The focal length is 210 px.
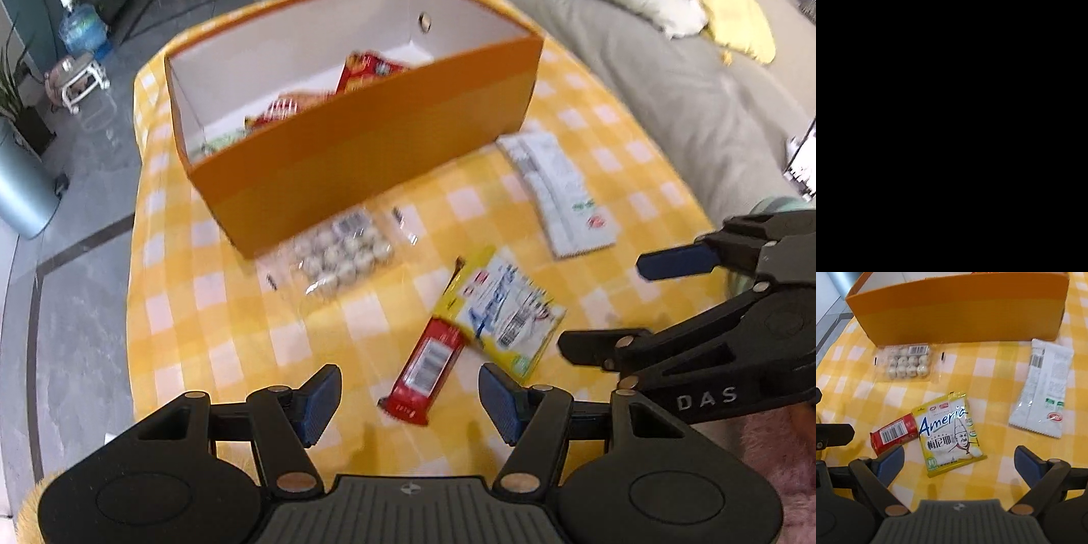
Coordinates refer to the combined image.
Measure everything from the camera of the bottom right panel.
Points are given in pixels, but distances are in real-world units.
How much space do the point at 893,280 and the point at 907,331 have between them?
17.2 cm

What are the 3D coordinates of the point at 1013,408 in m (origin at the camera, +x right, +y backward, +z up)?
(0.075, -0.252, -0.002)

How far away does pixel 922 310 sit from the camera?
26.1 cm

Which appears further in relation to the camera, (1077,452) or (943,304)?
(943,304)

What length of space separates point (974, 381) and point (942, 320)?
0.093m

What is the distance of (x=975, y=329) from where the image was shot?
285 mm

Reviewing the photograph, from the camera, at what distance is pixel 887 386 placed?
0.304 metres

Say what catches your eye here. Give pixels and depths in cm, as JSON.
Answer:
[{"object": "red bar", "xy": [894, 432], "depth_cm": 25.3}, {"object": "yellow-and-white packet", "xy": [950, 430], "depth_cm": 23.4}, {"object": "orange box", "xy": [963, 310], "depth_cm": 25.6}, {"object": "white pouch", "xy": [1044, 389], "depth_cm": 24.3}]

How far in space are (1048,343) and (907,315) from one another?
0.658 ft

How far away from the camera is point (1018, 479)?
0.708 feet

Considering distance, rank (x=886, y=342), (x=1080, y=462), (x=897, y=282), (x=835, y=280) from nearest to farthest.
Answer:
(x=1080, y=462) < (x=886, y=342) < (x=897, y=282) < (x=835, y=280)

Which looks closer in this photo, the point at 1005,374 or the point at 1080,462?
the point at 1080,462

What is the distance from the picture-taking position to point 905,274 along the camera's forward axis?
40.9 cm

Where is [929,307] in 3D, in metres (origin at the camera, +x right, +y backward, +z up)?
(-0.030, -0.255, 0.128)

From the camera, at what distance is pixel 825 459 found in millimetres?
269

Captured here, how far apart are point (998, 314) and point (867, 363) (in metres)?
0.220

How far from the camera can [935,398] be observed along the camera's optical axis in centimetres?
28.0

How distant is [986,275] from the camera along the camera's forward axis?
0.205 m
